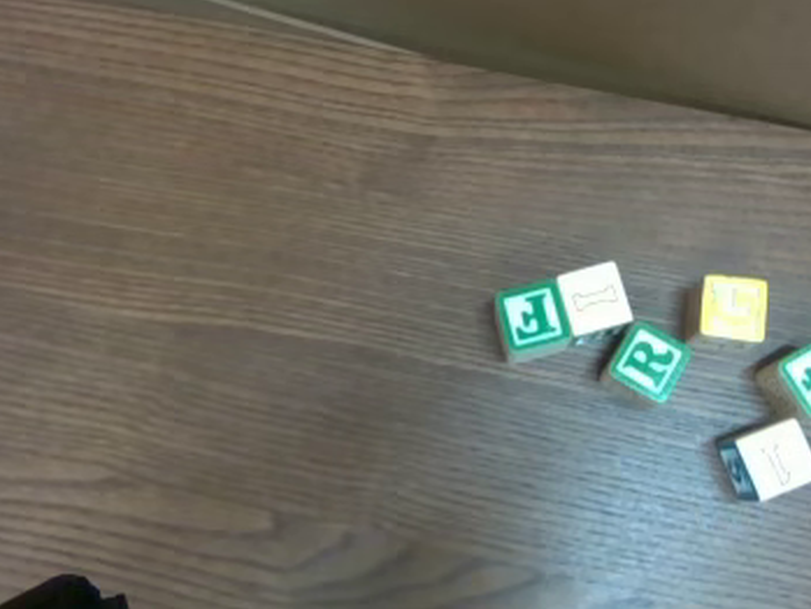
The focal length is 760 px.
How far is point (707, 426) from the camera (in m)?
0.376
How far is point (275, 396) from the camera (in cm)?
38.1
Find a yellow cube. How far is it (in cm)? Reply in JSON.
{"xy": [728, 303], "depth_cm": 35.6}
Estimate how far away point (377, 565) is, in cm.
36.5
